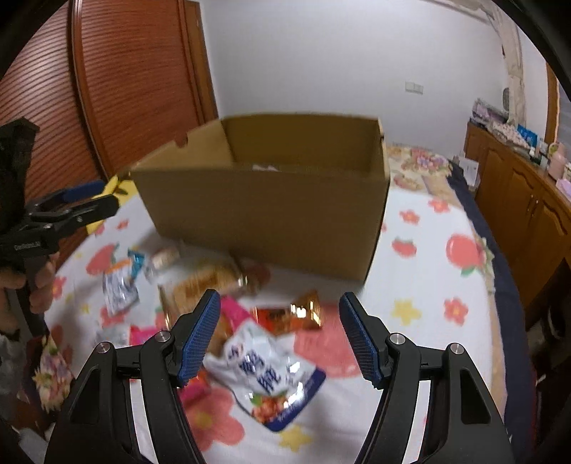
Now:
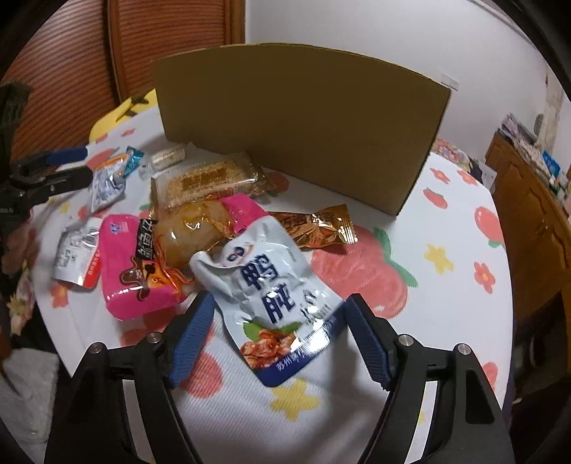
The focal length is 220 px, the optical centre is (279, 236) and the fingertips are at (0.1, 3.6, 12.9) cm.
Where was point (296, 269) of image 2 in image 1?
[279, 356]
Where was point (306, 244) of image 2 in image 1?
[288, 329]
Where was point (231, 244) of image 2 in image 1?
[230, 344]
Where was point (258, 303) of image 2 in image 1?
[255, 383]
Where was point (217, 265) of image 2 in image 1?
[222, 363]
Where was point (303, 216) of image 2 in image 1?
[282, 310]
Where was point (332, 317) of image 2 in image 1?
[311, 380]
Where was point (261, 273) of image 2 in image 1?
[252, 364]
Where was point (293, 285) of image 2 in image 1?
[278, 365]
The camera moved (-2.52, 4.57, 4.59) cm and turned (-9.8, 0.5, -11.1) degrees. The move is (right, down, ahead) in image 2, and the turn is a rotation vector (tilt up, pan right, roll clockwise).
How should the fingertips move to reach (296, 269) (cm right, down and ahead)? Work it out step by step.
Match in image 1: (279, 356)
Lens distortion: too large to triangulate
Depth by eye ≈ 11.9 cm
Right of the camera = (x - centre x) * depth / focal length = (296 - 279) * 11.9 / 220 = 0.9 cm
Down from the camera = (y - centre y) * depth / focal length = (269 - 236) * 11.9 / 220 = 1.8 cm
From the fingertips = (right, down, depth) - fingertips = (0.9, 1.8, 11.9) - (0.1, 3.6, 12.9) = (0.8, -1.8, -1.0) cm
Is that point where the fingertips would close? no
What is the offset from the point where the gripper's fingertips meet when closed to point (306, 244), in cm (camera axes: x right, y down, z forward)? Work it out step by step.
Match in image 1: (288, 329)
Lens distortion: too large to triangulate
Depth by eye ≈ 15.0 cm
Right of the camera = (x - centre x) * depth / focal length = (306 - 279) * 15.0 / 220 = 1.8 cm
Down from the camera = (y - centre y) * depth / focal length = (244 - 236) * 15.0 / 220 = 0.5 cm
From the fingertips = (right, down, depth) - fingertips = (1.8, 0.5, 15.0) - (0.1, 3.6, 12.9) = (1.7, -3.1, 2.1) cm
Is that point where the fingertips would close? no
